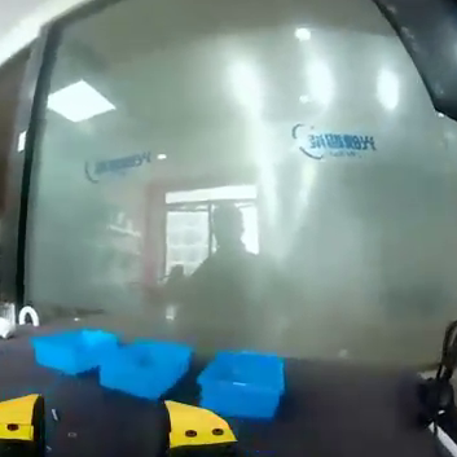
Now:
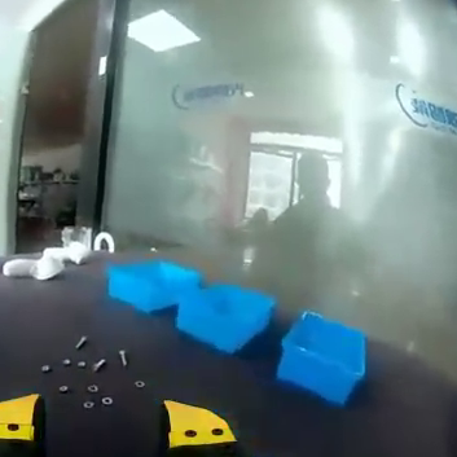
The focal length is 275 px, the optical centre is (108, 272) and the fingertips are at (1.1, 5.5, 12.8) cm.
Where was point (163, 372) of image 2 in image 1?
[93, 422]
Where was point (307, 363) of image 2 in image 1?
[227, 393]
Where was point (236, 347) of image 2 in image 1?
[160, 393]
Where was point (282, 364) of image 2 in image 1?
[204, 399]
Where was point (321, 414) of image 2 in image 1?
[250, 432]
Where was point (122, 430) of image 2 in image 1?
out of view
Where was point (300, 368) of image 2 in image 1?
[222, 398]
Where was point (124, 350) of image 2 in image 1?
[55, 409]
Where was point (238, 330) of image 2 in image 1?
[161, 379]
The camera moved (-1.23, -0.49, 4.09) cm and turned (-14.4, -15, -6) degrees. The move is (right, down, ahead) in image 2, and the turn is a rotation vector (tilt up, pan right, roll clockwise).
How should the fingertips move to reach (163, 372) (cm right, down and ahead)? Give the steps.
In image 1: (93, 422)
Lens distortion: too large to triangulate
Depth by eye ≈ 30.0 cm
Right of the camera ≈ 6.5 cm
Down from the camera ≈ 11.6 cm
Offset = (right, down, depth) − fingertips = (6.5, 11.6, 30.0) − (1.1, 5.5, 12.8) = (5.4, 6.1, 17.2) cm
Between the fingers? no
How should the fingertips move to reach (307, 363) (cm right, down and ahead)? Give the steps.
In image 1: (227, 393)
Lens distortion: significant, but it mostly cancels in the depth
With the camera's turn undone = (227, 393) rotated by (14.4, 15, 6) degrees = (298, 345)
Parallax in y = 345 − 363 = -18 px
Pixels from centre = 345 − 272 = 73 px
Depth = (focal length × move down − pixels from centre × move ahead) / parallax = (275 × (-0.49) − 73 × 4.09) / (-18) = (-134.75 − 298.57) / (-18) = -433.32 / (-18) = 24.1 cm
Right of the camera ≈ 22.8 cm
Down from the camera ≈ 10.4 cm
Offset = (right, down, depth) − fingertips = (22.8, 10.4, 24.1) − (1.1, 5.5, 12.8) = (21.7, 4.9, 11.3) cm
Between the fingers? no
